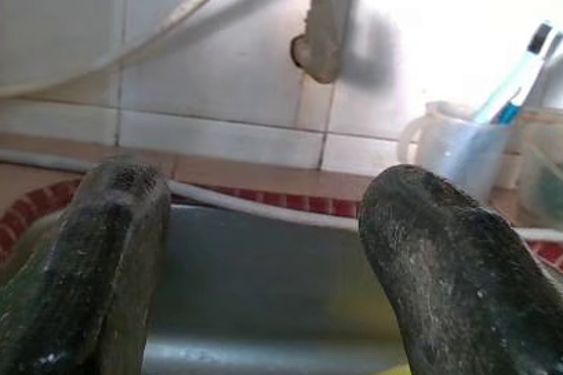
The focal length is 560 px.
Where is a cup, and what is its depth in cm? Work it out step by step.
Location: (458, 148)
Opposite edges: (408, 124), (499, 164)
Size in pixels = √((499 − 408)² + (164 − 124)²) = 99 px
Actual size ≈ 8.0 cm
Depth = focal length × actual size ÷ size in pixels = 560 × 8.0 ÷ 99 = 45.3 cm
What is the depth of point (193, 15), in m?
0.48
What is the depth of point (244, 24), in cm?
47.9
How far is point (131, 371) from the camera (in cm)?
7.5
